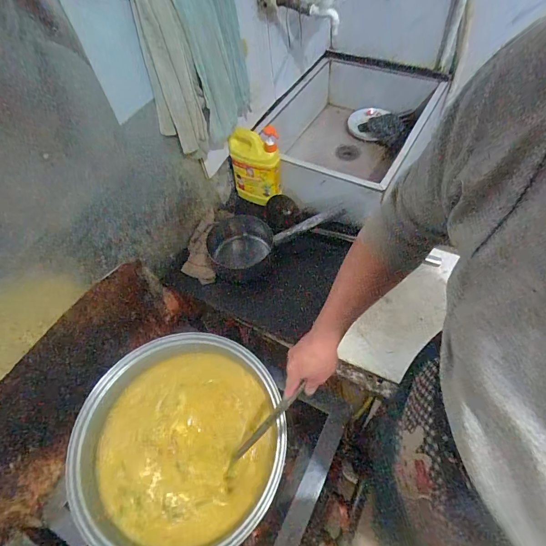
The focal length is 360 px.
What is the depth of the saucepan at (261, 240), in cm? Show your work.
Endpoints: (213, 225), (343, 213)
Physical span ≈ 37.5 cm
Apparent span = sqrt((343 - 213)^2 + (225 - 213)^2) = 131 px
Distance from the camera = focal length * physical span / apparent span = 360 * 37.5 / 131 = 103.1 cm
